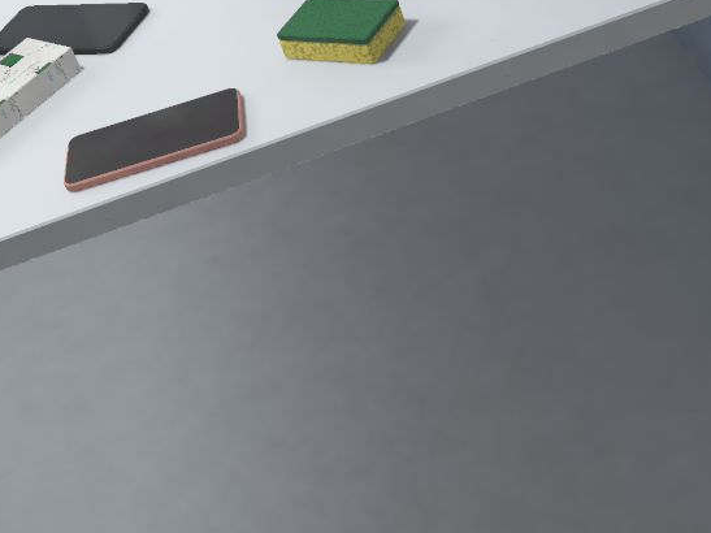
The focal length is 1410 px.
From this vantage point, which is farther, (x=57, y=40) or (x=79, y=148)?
(x=57, y=40)

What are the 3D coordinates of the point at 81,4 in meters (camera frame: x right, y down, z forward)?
(-0.270, -0.257, 1.391)

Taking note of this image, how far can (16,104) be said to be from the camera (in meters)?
1.260

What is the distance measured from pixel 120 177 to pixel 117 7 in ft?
0.926

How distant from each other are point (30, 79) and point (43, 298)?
124.5 centimetres

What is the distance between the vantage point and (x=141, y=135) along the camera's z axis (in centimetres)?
117.4

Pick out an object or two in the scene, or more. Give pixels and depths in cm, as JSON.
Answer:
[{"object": "phone", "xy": [72, 26], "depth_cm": 136.1}, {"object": "sponge", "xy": [341, 29], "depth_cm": 117.3}]

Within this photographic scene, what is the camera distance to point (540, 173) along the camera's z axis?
2321 millimetres

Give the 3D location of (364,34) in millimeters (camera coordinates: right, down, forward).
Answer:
(7, -190, 1156)

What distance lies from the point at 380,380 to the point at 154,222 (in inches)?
26.06

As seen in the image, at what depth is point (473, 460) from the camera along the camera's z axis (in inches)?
74.86

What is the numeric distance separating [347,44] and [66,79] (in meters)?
0.289

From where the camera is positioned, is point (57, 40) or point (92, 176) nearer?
point (92, 176)

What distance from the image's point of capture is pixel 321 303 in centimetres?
223.7

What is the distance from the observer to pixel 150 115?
1194 millimetres

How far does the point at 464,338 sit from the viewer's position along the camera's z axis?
2.082 m

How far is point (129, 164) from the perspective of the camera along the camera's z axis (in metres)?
1.146
